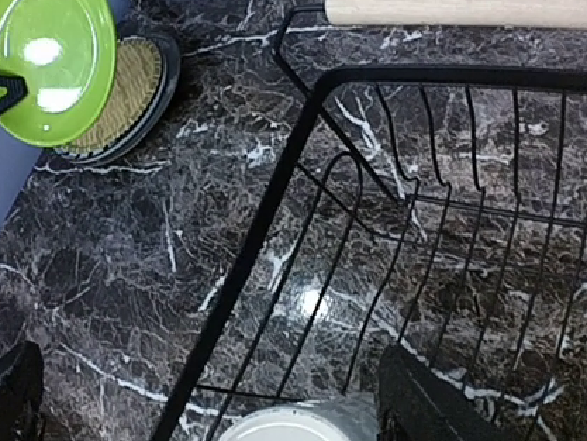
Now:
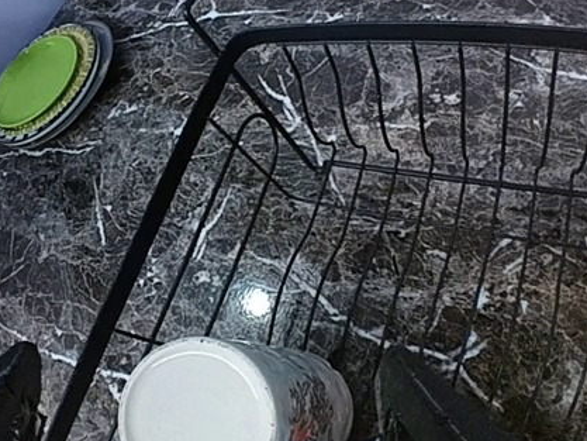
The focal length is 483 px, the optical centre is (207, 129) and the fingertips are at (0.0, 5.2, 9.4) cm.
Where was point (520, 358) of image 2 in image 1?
out of view
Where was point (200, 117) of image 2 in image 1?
[289, 162]
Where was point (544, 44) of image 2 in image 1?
out of view
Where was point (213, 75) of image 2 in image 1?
[301, 113]
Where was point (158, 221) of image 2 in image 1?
[247, 267]
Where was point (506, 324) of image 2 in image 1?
[584, 370]
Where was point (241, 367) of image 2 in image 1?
[334, 440]
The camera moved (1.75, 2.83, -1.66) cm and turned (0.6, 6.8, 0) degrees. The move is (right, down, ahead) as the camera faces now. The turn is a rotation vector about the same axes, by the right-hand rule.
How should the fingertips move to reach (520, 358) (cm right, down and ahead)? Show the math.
In image 1: out of view, so can't triangulate
Depth ≈ 24.2 cm
Right of the camera ≈ 20.1 cm
Down from the camera ≈ 14.7 cm
Offset = (right, down, depth) − fingertips = (20.1, 14.7, 24.2) − (0.0, 5.2, 9.4) = (20.1, 9.5, 14.8) cm
Between the fingers? no
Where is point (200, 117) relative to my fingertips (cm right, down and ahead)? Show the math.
In image 1: (289, 162)
Lens distortion: small
Corrected for the turn = (289, 162) rotated by (-0.6, -6.8, 0) degrees = (231, 167)
Parallax in y = 167 − 117 = 50 px
Pixels from centre = 167 − 129 = 38 px
Depth = (focal length × move down − pixels from centre × move ahead) / parallax = (483 × 2.83 − 38 × (-1.66)) / 50 = (1366.89 − (-63.08)) / 50 = 1429.97 / 50 = 28.6 cm
Right of the camera = (x − centre x) × depth / focal length = (200 − 207) × 28.6 / 483 = -0.4 cm
Down from the camera = (y − centre y) × depth / focal length = (117 − 129) × 28.6 / 483 = -0.7 cm
Offset = (right, down, depth) − fingertips = (-0.4, -0.7, 28.6) − (0.0, 5.2, 9.4) = (-0.4, -5.9, 19.2) cm
Between the fingers? no
